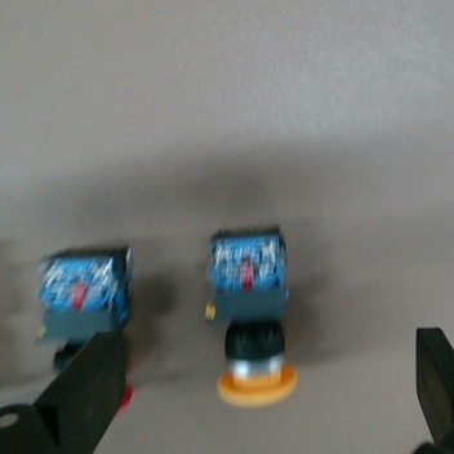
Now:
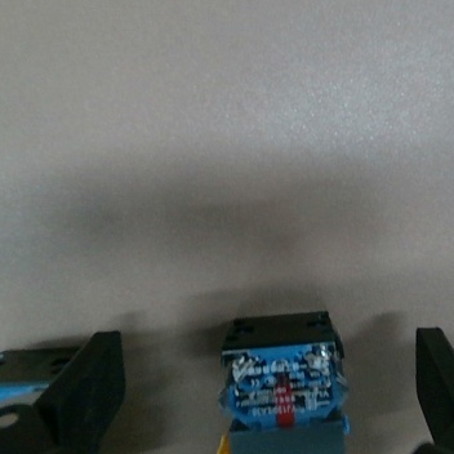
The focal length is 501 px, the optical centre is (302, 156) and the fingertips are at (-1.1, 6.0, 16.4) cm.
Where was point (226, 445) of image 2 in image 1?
[212, 301]
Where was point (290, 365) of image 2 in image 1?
[251, 252]
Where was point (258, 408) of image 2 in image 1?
[231, 278]
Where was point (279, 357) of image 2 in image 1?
[244, 246]
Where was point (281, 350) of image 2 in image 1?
[246, 241]
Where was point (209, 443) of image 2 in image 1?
[201, 307]
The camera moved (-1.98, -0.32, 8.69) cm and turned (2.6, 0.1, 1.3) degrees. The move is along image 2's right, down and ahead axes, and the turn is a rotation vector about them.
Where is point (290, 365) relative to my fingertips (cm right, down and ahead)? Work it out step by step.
In image 1: (251, 252)
Lens distortion: small
Corrected for the turn = (251, 252) rotated by (-2.6, -0.1, -1.3) degrees = (252, 277)
Parallax in y = 277 - 365 = -88 px
Pixels from centre = 277 - 156 = 121 px
Depth = (focal length * move down - pixels from centre * move ahead) / parallax = (501 * (-0.32) - 121 * 8.69) / (-88) = (-160.32 - 1051.49) / (-88) = -1211.81 / (-88) = 13.8 cm
Right of the camera = (x - centre x) * depth / focal length = (290 - 302) * 13.8 / 501 = -0.3 cm
Down from the camera = (y - centre y) * depth / focal length = (365 - 156) * 13.8 / 501 = 5.8 cm
From the fingertips = (right, down, depth) - fingertips = (-0.3, 5.8, 13.8) - (-1.1, 6.0, 16.4) = (0.8, -0.2, -2.6) cm
Is that point where the fingertips would close? maybe
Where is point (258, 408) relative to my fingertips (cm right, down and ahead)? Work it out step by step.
In image 1: (231, 278)
Lens distortion: small
Corrected for the turn = (231, 278) rotated by (-2.6, -0.1, -1.3) degrees = (232, 304)
Parallax in y = 304 - 408 = -104 px
Pixels from centre = 304 - 156 = 148 px
Depth = (focal length * move down - pixels from centre * move ahead) / parallax = (501 * (-0.32) - 148 * 8.69) / (-104) = (-160.32 - 1286.12) / (-104) = -1446.44 / (-104) = 13.9 cm
Right of the camera = (x - centre x) * depth / focal length = (258 - 302) * 13.9 / 501 = -1.2 cm
Down from the camera = (y - centre y) * depth / focal length = (408 - 156) * 13.9 / 501 = 7.0 cm
From the fingertips = (right, down, depth) - fingertips = (-1.2, 7.0, 13.9) - (-1.1, 6.0, 16.4) = (-0.1, 1.0, -2.5) cm
Is that point where the fingertips would close? maybe
